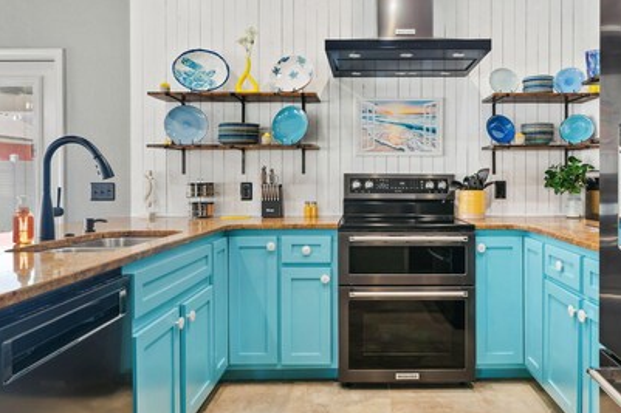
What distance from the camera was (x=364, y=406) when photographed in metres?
2.51

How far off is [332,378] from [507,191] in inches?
66.0

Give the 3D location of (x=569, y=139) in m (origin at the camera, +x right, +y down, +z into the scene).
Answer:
(1.72, -0.44, 3.00)

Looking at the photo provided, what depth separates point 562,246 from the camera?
210 cm

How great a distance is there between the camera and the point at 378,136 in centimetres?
324

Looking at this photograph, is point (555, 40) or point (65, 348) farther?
point (555, 40)

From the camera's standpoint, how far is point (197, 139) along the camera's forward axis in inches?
131

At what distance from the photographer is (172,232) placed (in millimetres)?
2468

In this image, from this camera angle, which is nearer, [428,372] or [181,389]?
[181,389]

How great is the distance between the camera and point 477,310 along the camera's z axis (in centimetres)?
262

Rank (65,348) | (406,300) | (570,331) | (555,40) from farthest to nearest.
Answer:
(555,40) > (406,300) > (570,331) > (65,348)

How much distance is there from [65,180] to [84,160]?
0.61 ft

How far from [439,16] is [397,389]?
2.40m

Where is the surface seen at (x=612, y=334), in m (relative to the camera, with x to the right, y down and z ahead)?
(0.81, 0.35, 1.23)

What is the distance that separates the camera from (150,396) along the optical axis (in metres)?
1.84

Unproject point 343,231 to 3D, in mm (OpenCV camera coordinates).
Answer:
(189, 132, 2654)

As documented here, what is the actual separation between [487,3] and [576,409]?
2.53 meters

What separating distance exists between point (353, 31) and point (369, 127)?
670mm

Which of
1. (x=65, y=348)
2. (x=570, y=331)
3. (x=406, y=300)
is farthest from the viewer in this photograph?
(x=406, y=300)

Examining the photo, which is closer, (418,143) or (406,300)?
(406,300)

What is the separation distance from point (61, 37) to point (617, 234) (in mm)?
3592

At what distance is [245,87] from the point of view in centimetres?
328

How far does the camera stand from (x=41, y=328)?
124 centimetres
